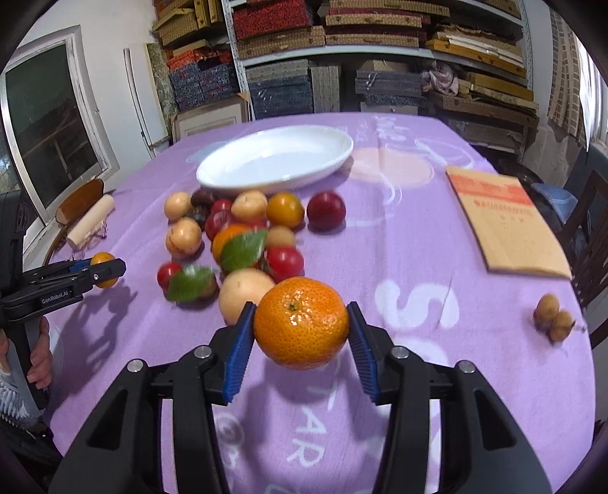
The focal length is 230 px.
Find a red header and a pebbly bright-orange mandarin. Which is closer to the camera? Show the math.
Red header: at (491, 188), depth ≈ 25.6 cm
Pebbly bright-orange mandarin: at (300, 327), depth ≈ 9.5 cm
Depths: 9.5 < 25.6
Answer: pebbly bright-orange mandarin
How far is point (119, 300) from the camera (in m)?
0.210
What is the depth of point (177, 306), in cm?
19.7
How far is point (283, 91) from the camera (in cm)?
120.7
